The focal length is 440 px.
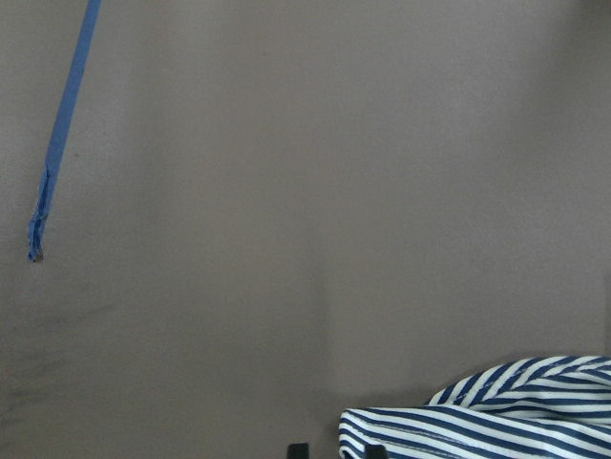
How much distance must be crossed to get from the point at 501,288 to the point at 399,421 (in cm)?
8.8

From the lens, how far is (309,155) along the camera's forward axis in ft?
0.85

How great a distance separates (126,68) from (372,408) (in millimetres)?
250

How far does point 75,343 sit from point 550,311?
0.786ft

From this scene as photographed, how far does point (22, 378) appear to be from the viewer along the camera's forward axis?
8.59 inches

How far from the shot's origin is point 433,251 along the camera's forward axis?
0.24 m

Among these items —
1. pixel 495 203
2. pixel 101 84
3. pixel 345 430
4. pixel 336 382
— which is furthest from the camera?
pixel 101 84

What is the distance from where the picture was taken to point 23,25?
30.2 centimetres

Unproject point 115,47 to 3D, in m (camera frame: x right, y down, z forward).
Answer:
(-0.125, -0.122, 0.292)

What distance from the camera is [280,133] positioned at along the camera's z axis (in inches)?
10.45

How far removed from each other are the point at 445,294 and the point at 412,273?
0.75 inches

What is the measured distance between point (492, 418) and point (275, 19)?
266 millimetres

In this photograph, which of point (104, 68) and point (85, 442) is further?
point (104, 68)

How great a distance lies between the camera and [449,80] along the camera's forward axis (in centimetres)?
27.6

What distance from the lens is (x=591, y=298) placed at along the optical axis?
225 mm

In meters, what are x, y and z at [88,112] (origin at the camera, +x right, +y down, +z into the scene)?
(-0.135, -0.074, 0.274)

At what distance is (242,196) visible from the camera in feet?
0.82

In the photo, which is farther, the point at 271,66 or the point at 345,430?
the point at 271,66

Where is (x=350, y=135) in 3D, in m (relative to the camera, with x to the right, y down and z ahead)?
(0.027, -0.057, 0.264)

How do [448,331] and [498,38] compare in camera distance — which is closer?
[448,331]

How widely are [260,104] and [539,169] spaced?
16.8cm

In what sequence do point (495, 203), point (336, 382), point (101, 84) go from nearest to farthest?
point (336, 382) → point (495, 203) → point (101, 84)

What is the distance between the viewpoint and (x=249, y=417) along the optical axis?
209mm
